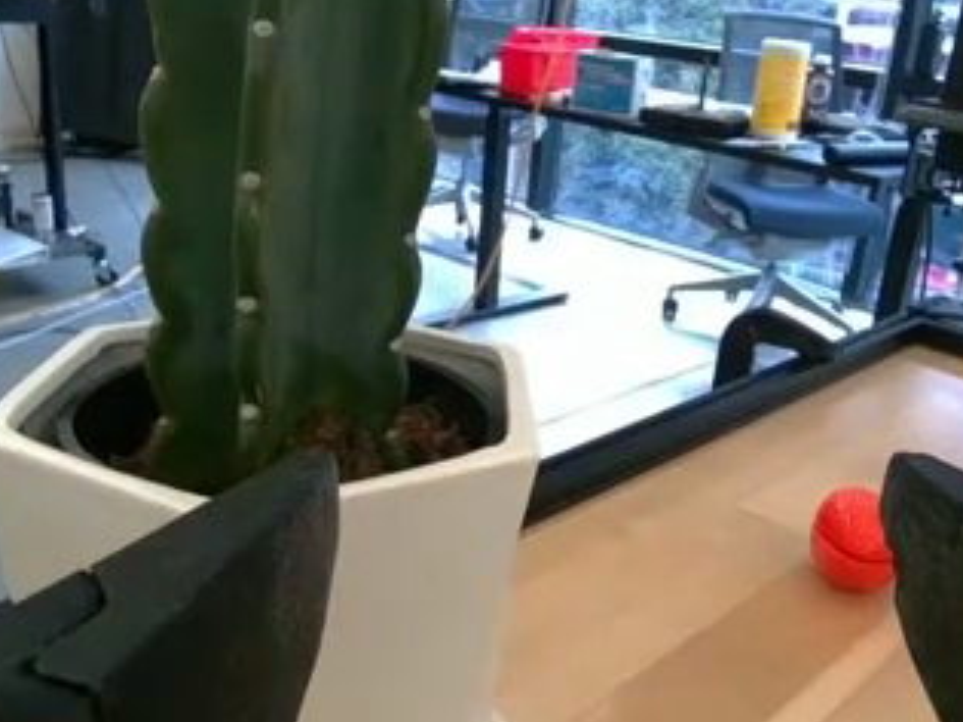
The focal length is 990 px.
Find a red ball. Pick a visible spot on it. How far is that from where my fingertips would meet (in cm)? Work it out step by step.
Where the fingertips would meet: pixel (617, 501), depth ≈ 11.0 cm
Red ball: pixel (851, 543), depth ≈ 43.0 cm
Forward = object depth − fingertip depth = 43.0 − 11.0 = 32.0 cm
Right of the fingertips ≈ 13.2 cm
Down from the fingertips ≈ 7.5 cm
Straight-line distance = √(forward² + right² + down²) = √(32.0² + 13.2² + 7.5²) = 35.4 cm
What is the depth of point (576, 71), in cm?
228.8
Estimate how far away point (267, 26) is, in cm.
19.8
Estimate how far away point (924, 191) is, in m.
1.111
